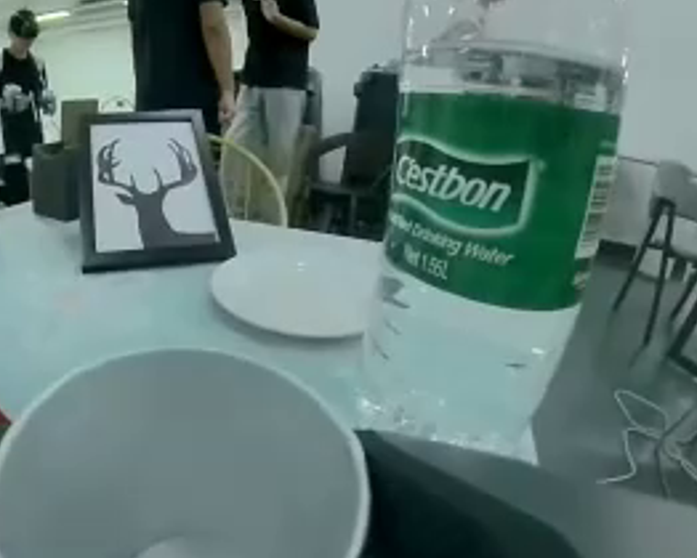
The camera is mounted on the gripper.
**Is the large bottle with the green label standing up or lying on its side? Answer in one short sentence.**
The bottle is standing upright.

**Tell me the distance between the camera and point [137, 227].**
Depth: 34.1 cm.

**I need to know which is nearer the camera, point [509, 110] or the empty cup located at [174, 554].**
I'd say the empty cup located at [174, 554].

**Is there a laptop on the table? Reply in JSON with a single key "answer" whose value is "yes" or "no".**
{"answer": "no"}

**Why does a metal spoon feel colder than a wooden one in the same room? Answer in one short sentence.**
Metal conducts heat away from your hand faster than wood does.

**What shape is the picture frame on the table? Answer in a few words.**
Rectangular

**How far does the camera sit from point [320, 213]?**
The depth is 240.2 cm.

